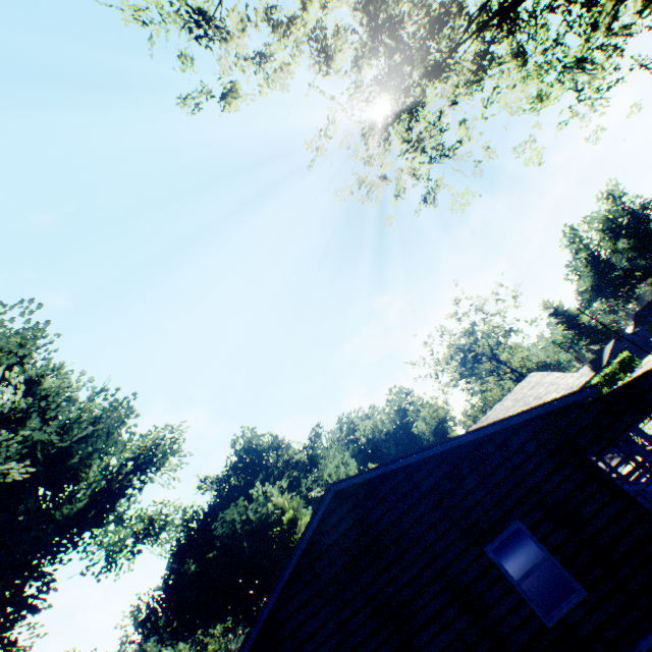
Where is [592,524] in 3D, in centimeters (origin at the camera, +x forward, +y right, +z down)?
(689, 563, 419)

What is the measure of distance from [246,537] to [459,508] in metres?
36.3

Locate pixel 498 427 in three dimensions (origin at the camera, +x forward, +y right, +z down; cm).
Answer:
(776, 411, 241)

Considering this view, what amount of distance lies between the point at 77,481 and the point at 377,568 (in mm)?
28423

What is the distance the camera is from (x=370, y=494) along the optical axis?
868 centimetres

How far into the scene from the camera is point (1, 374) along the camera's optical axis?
21.5 meters

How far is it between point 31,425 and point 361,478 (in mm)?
24144

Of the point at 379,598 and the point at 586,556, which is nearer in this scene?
the point at 586,556

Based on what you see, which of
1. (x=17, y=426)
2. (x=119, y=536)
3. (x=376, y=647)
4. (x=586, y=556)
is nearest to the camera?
(x=586, y=556)

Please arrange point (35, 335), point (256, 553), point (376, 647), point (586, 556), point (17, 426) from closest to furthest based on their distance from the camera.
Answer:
1. point (586, 556)
2. point (376, 647)
3. point (17, 426)
4. point (35, 335)
5. point (256, 553)

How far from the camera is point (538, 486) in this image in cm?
746

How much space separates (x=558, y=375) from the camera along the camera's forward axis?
1839cm

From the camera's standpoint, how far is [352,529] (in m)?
8.52

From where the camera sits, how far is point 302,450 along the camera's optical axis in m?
55.4

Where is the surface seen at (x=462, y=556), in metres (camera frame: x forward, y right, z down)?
(7.48, 3.12, 5.29)

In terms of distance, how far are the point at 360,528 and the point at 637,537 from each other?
19.0 feet

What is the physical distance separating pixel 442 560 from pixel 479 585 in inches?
32.1

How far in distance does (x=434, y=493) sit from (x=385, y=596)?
102 inches

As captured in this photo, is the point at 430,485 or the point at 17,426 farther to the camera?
the point at 17,426

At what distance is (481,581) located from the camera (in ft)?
23.6

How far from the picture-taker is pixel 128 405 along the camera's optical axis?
28.1 metres

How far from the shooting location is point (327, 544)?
859cm

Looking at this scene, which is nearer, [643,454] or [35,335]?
[643,454]
